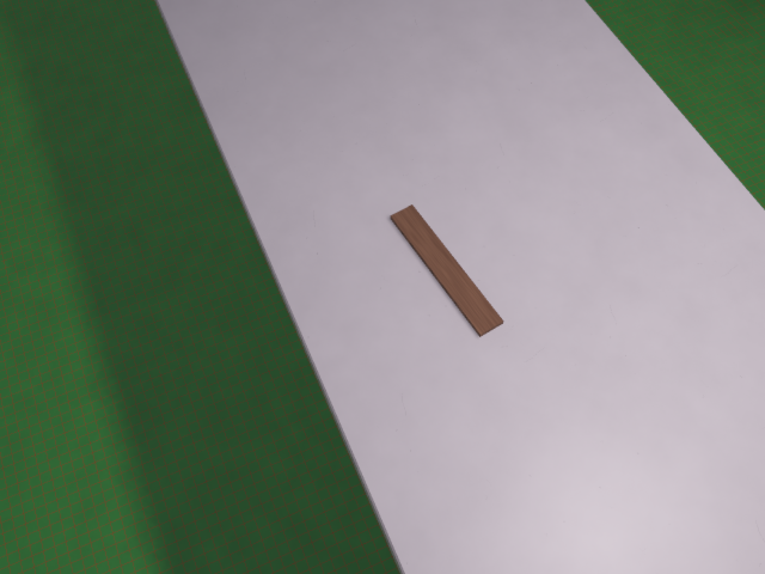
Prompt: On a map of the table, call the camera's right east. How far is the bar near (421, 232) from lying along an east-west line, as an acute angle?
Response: 58 deg

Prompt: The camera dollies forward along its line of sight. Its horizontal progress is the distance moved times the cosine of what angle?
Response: 61 deg

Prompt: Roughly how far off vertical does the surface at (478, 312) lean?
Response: 90 deg

